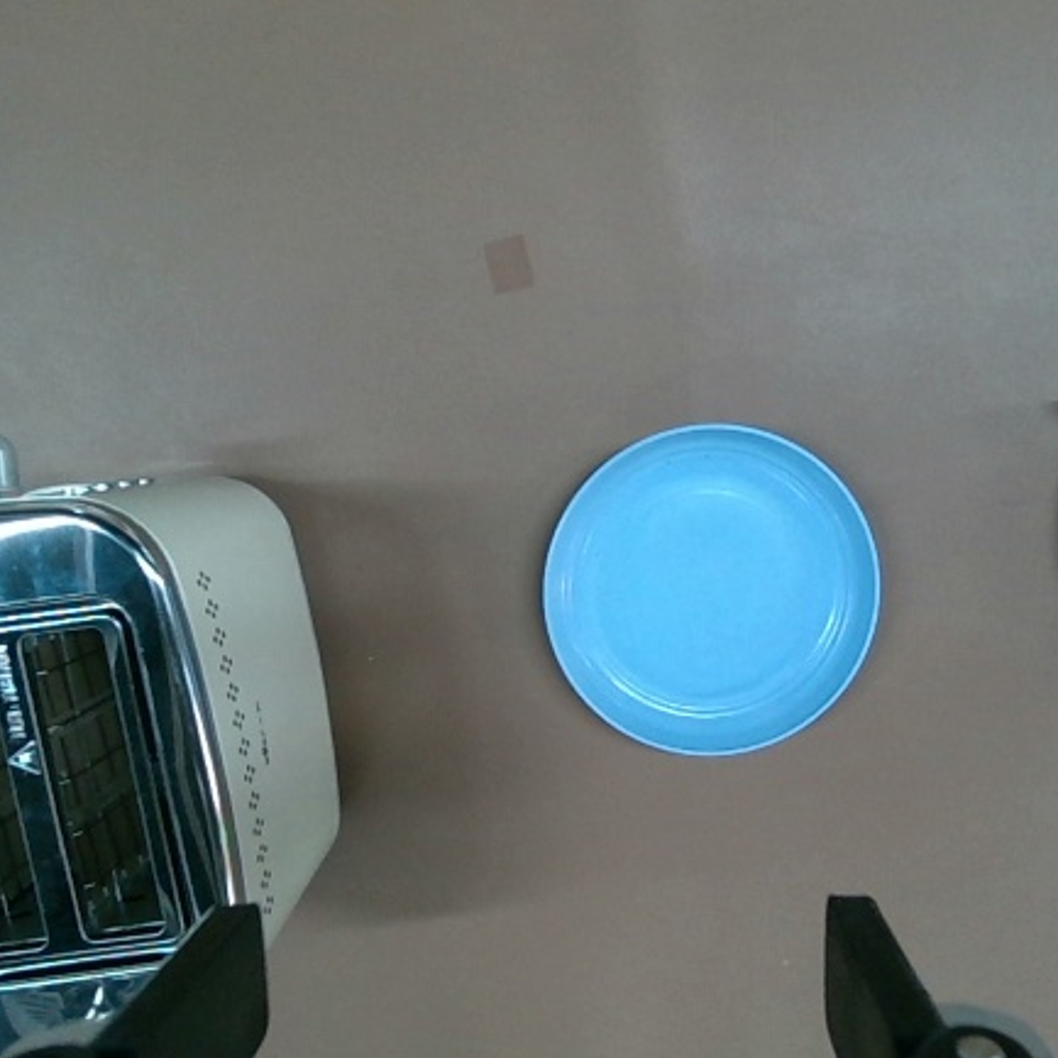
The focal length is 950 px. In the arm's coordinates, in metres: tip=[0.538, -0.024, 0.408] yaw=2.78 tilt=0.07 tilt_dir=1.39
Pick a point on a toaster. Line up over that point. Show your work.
Toaster: pixel (74, 670)
Spot straight below the gripper: (585, 556)
Offset right in the image: about -0.220 m
Offset up in the image: about -0.019 m
Image right, in the arm's axes = (cos(yaw), sin(yaw)) = (cos(2.78), sin(2.78)) = (-0.935, 0.354)
Image up, in the arm's axes = (-sin(yaw), cos(yaw)) = (-0.354, -0.935)
Move = offset right * image right + offset up * image up = -0.220 * (-0.935, 0.354) + (-0.019) * (-0.354, -0.935) = (0.212, -0.060) m
New position = tip + move = (0.538, -0.024) + (0.212, -0.060) = (0.750, -0.084) m
Distance to move = sqrt(0.212^2 + (-0.060)^2) = 0.220 m
Lined up before moving (within 0.02 m)? 0.220 >= 0.02, so no
